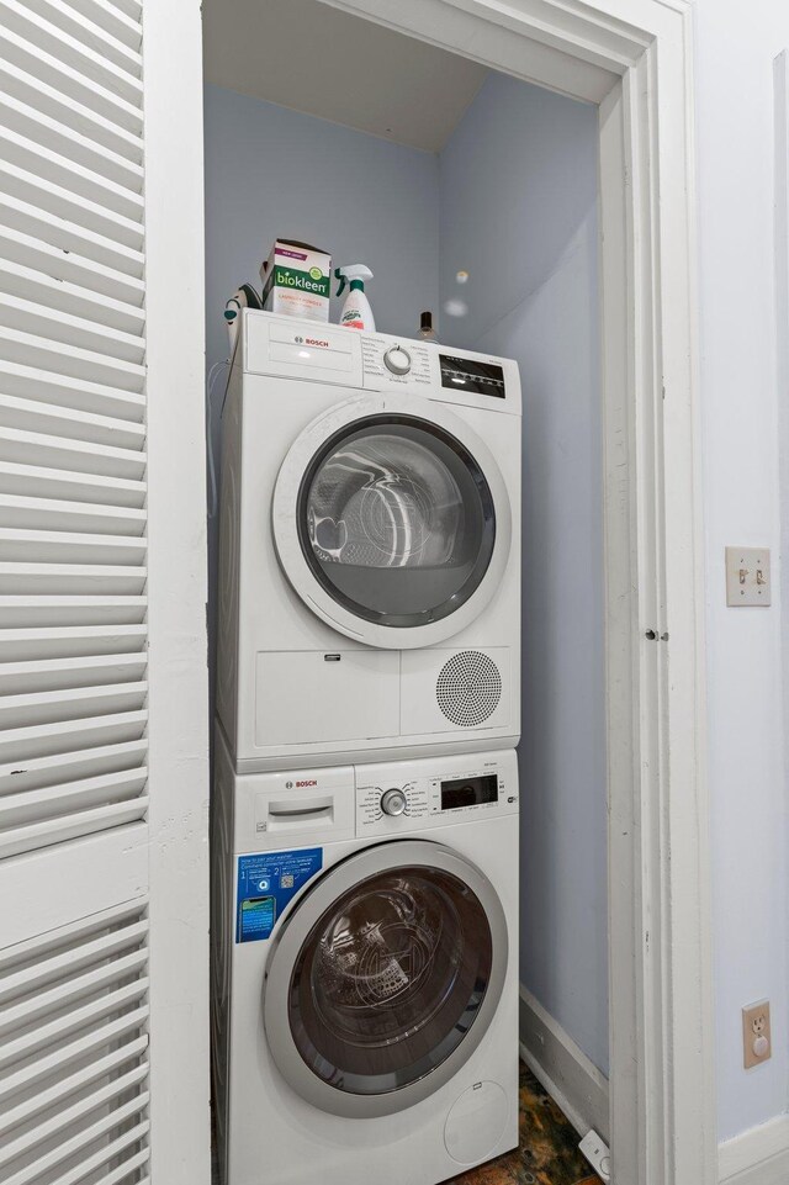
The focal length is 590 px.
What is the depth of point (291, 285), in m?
1.28
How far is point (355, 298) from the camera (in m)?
1.37
